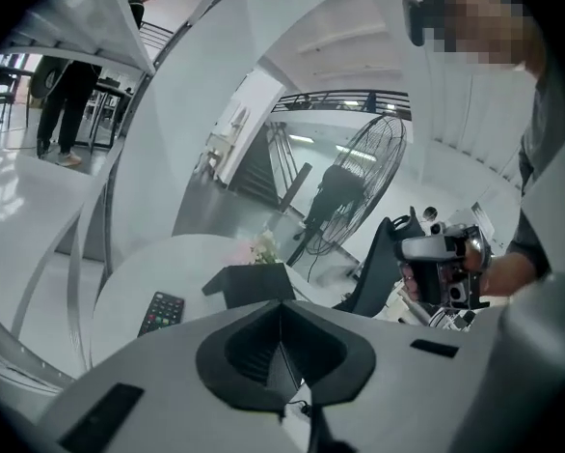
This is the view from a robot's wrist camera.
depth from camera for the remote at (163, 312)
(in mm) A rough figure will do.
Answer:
Along the camera's viewing axis, the remote at (163, 312) is 140 millimetres out.
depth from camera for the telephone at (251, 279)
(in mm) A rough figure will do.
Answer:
Along the camera's viewing axis, the telephone at (251, 279) is 196 millimetres out.
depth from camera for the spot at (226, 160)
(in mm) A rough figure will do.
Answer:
Along the camera's viewing axis, the spot at (226, 160) is 2415 millimetres out.
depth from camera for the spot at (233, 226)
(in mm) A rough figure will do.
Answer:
Along the camera's viewing axis, the spot at (233, 226) is 2520 millimetres out.
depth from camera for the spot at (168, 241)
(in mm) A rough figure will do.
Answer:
Along the camera's viewing axis, the spot at (168, 241) is 261 millimetres out.
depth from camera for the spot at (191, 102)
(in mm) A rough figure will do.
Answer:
Along the camera's viewing axis, the spot at (191, 102) is 278 millimetres out.
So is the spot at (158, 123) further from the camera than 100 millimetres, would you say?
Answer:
Yes
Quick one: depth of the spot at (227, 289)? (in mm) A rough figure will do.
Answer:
Along the camera's viewing axis, the spot at (227, 289) is 172 millimetres out.
